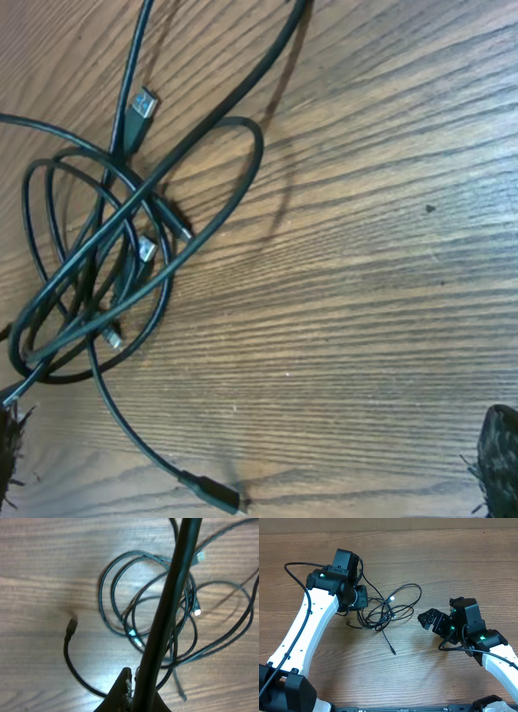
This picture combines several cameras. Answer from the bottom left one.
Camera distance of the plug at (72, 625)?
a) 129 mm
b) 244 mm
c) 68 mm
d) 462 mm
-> b
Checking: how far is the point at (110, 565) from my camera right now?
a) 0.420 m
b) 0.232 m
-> b
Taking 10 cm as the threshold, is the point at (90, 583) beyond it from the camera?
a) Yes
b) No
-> a
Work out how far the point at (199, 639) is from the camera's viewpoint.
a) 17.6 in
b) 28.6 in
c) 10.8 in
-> c
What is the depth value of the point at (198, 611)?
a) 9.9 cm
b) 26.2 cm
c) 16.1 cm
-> b
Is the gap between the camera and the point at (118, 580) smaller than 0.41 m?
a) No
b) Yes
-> b
